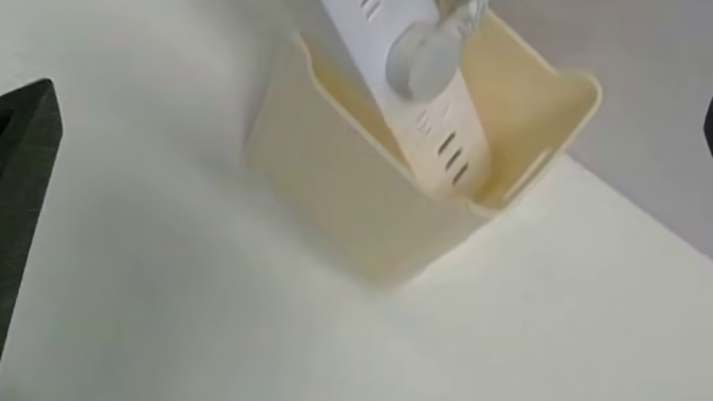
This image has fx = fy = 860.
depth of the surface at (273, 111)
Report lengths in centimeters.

The depth of the surface at (273, 111) is 41.6cm.

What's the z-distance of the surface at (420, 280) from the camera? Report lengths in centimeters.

The estimated depth of the surface at (420, 280) from the camera is 47.4cm.

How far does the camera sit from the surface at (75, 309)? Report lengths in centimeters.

Relative to the camera, the surface at (75, 309) sits at a depth of 40.7cm.

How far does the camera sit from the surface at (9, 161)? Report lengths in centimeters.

The surface at (9, 161) is at a depth of 9.6cm.

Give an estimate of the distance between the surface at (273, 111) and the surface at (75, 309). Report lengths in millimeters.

A straight line from the surface at (273, 111) to the surface at (75, 309) would be 134mm long.

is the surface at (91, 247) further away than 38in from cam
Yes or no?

No

